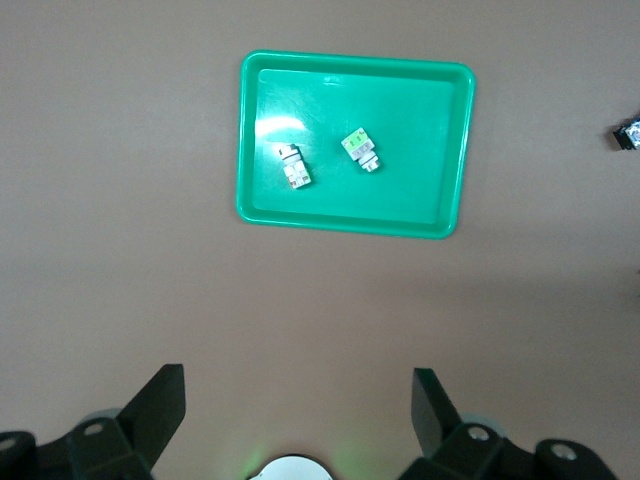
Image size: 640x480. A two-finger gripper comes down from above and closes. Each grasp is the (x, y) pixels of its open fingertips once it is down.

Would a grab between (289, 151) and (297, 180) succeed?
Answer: No

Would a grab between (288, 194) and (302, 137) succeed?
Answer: Yes

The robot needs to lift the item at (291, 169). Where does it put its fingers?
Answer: [[280, 172], [310, 158]]

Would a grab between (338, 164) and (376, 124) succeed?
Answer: Yes

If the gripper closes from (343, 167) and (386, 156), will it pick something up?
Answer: Yes

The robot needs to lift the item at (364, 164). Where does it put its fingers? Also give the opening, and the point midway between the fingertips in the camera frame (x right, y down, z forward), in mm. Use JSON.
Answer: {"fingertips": [[347, 164], [378, 140]], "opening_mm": 57, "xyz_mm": [60, -139, 587]}

